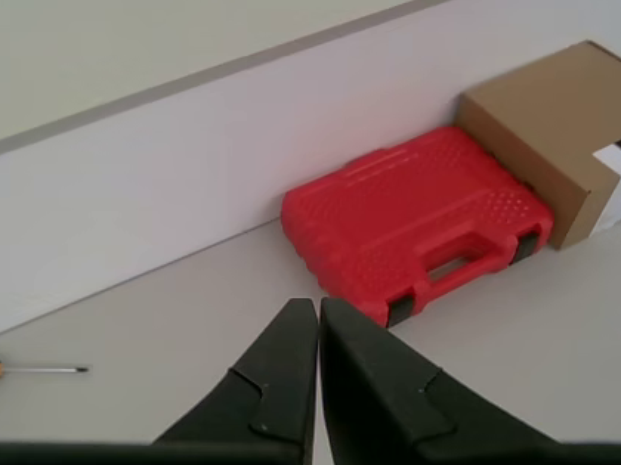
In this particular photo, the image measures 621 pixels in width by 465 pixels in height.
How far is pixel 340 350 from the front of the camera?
0.08 m

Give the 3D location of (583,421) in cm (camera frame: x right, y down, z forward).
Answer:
(23.1, 16.1, 52.4)

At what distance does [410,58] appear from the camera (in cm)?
56.6

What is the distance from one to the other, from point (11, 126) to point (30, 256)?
168mm

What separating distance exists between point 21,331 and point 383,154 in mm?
411

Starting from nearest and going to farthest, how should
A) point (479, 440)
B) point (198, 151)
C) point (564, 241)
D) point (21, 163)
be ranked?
point (479, 440) → point (21, 163) → point (198, 151) → point (564, 241)

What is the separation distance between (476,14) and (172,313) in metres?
0.41

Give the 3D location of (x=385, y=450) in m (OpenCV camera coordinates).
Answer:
(0.008, 0.025, 0.067)

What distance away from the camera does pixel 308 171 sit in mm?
609

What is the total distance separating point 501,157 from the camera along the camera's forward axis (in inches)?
24.83

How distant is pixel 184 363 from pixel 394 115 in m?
0.33

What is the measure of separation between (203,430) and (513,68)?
693 millimetres

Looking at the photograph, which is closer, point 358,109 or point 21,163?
point 21,163

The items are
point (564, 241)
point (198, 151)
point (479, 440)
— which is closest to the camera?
point (479, 440)

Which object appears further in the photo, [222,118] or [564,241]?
[564,241]

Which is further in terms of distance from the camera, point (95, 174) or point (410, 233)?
point (410, 233)

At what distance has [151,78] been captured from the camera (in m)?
0.38

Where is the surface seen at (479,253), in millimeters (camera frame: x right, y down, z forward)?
(166, 20, 598)

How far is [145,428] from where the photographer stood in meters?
0.49

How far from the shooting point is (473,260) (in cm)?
60.3

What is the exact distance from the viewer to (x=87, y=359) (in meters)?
0.52

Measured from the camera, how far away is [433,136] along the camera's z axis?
25.83 inches

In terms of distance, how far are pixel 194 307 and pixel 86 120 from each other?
0.22 m
